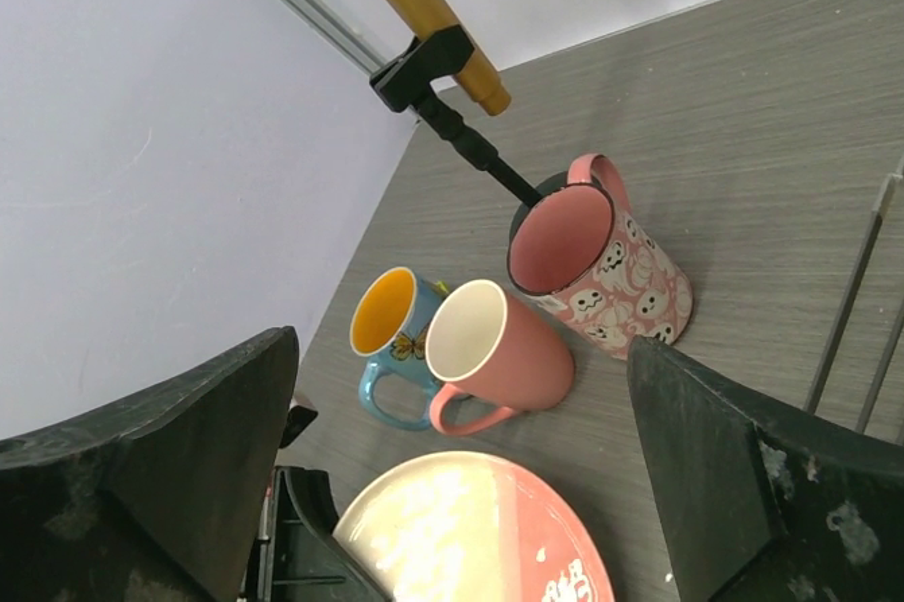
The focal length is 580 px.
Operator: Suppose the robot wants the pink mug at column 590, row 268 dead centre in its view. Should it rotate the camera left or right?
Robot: right
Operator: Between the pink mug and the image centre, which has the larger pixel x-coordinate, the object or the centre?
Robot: the object
